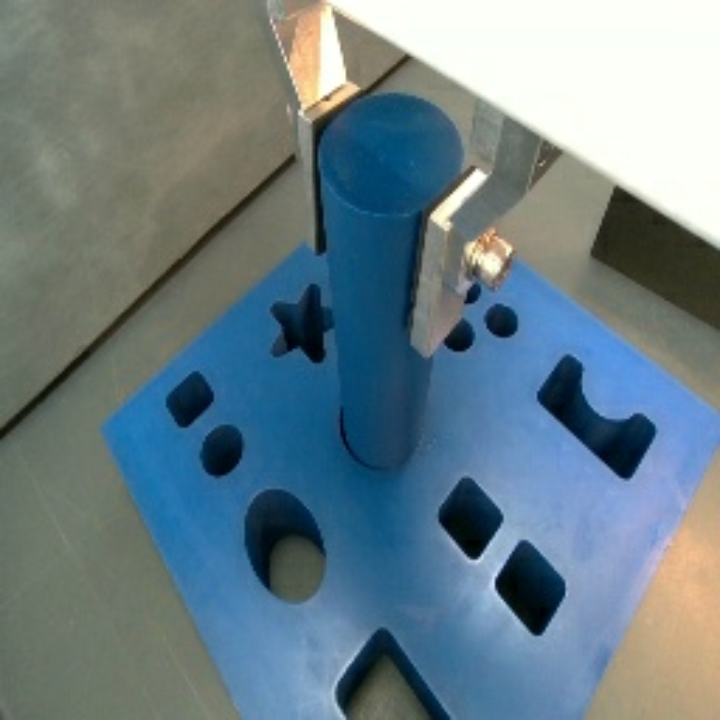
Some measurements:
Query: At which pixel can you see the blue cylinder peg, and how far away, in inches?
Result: (381, 268), 4.9 inches
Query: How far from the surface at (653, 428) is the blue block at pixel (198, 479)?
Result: about 8.8 inches
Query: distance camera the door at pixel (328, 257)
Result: I don't see the door anywhere in the frame.
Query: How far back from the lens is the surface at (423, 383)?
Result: about 6.9 inches
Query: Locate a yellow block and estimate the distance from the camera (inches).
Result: I can't tell, because I don't see any yellow block.
